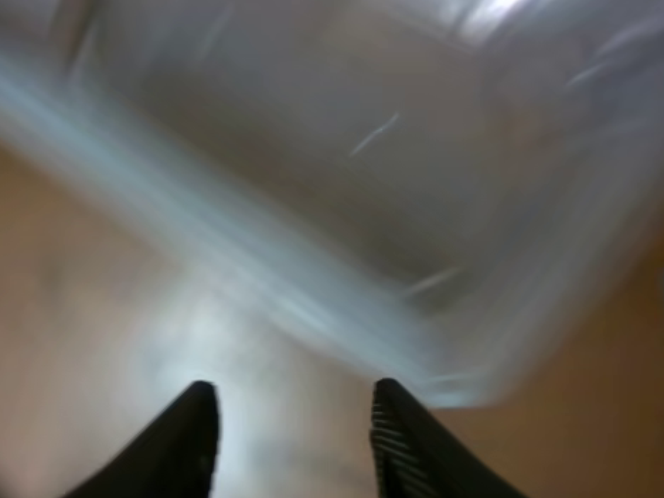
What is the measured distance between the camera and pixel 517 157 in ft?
0.896

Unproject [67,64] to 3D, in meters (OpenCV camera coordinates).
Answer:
(-0.180, -0.126, 0.295)

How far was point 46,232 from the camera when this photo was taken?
29.8 centimetres

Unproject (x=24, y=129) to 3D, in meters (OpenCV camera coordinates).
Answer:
(-0.214, -0.084, 0.298)

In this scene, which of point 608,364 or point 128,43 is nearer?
point 608,364

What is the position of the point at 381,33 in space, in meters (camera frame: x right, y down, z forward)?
(0.029, -0.129, 0.278)

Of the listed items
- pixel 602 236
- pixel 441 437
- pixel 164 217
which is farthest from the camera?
pixel 164 217

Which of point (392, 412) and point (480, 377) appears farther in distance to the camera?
point (480, 377)

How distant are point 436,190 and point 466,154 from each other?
26mm

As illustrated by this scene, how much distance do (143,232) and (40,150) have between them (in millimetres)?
96

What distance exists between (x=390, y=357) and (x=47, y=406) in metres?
0.237

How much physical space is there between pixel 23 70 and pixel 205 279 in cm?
19.7

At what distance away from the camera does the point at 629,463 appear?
271 mm

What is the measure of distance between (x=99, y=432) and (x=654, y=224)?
36.2 cm

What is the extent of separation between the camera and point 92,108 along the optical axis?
0.294 meters

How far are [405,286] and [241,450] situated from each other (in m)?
0.147

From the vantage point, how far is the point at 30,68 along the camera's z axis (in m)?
0.298

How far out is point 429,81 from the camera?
0.276m

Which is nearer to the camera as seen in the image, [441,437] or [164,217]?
[441,437]

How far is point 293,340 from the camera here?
0.936 ft

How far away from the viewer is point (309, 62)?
28.2 centimetres

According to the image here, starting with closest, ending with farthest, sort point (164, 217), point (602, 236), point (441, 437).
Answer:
point (441, 437) → point (602, 236) → point (164, 217)

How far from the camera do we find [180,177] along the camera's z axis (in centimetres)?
28.9
